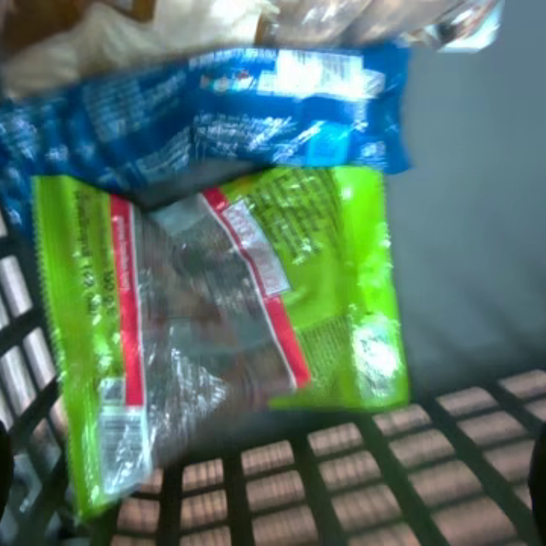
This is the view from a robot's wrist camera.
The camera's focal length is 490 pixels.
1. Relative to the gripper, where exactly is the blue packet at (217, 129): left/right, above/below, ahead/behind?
Left by 1.9 cm, up by 3.4 cm and forward by 15.0 cm
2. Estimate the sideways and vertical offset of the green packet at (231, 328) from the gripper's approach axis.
Left by 1.4 cm and down by 4.6 cm
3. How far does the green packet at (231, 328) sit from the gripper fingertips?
12.5 cm
